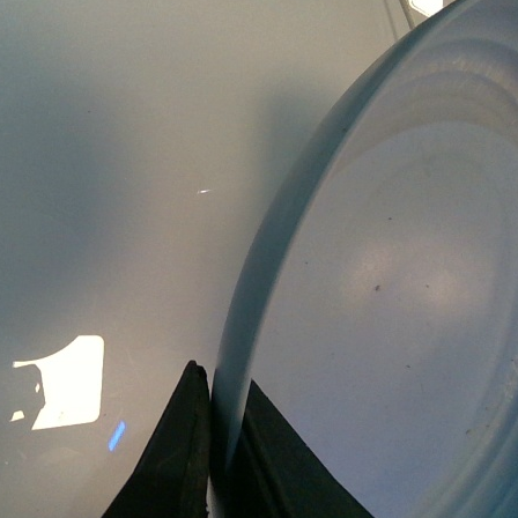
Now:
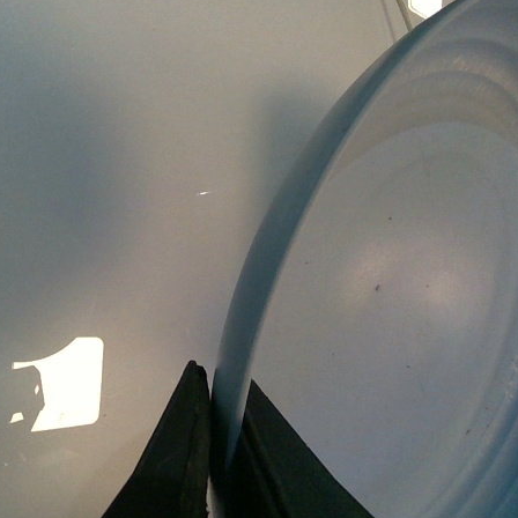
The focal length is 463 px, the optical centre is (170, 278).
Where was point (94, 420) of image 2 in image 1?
[94, 419]
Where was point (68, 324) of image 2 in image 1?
[69, 323]
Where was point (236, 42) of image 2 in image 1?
[237, 38]
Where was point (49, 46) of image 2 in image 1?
[48, 43]
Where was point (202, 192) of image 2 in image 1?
[203, 190]
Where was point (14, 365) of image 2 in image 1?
[14, 364]
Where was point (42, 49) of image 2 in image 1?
[41, 46]
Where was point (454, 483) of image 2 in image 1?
[457, 483]
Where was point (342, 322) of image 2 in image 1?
[344, 321]
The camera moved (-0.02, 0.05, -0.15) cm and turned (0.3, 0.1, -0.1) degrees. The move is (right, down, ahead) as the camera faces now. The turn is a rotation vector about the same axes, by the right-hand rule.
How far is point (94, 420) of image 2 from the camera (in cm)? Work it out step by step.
In image 1: (94, 419)
Lens distortion: small
With the camera's turn undone = (94, 419) rotated by (-0.3, -0.1, 0.1) degrees = (93, 422)
Parallax in y = 422 - 420 = 2 px, too small to triangulate
Estimated depth ≈ 34.7 cm
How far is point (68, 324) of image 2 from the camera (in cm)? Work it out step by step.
In image 1: (69, 323)
Lens distortion: small
With the camera's turn undone = (69, 323) rotated by (-0.3, -0.1, 0.1) degrees = (68, 325)
Parallax in y = 325 - 324 = 1 px, too small to triangulate
Estimated depth ≈ 33.7 cm
